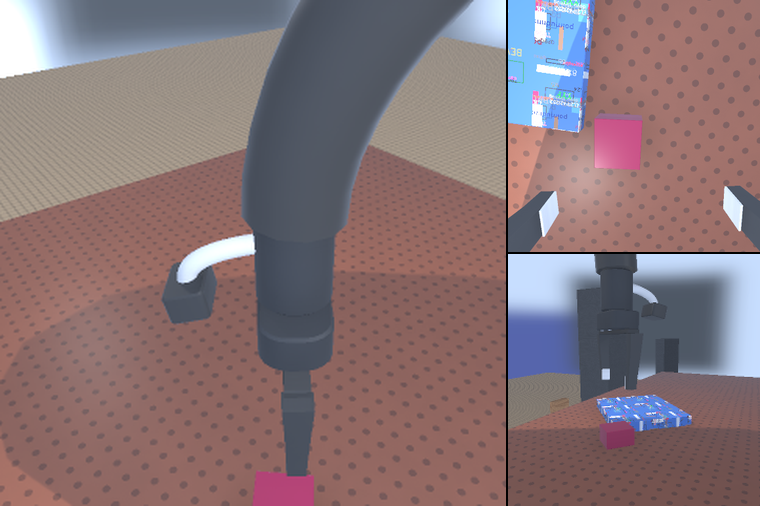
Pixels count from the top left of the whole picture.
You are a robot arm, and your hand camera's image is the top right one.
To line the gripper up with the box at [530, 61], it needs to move 10.7cm to the left.
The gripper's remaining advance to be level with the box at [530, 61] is 9.5cm.
